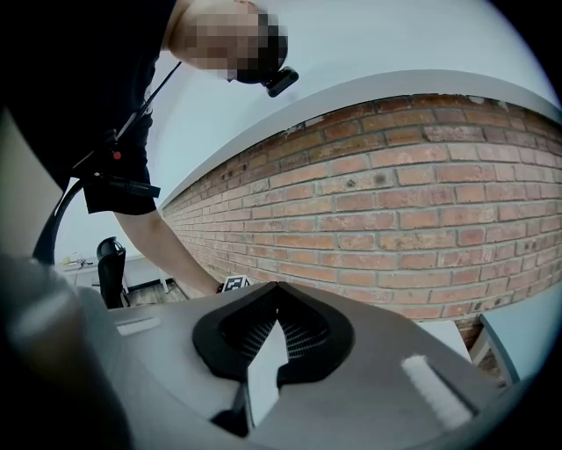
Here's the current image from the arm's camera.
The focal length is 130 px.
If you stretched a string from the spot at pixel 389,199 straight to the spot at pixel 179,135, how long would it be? 126.4 centimeters
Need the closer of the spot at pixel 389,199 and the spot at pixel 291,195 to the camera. the spot at pixel 389,199
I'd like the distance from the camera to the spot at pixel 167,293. 200.7 centimeters
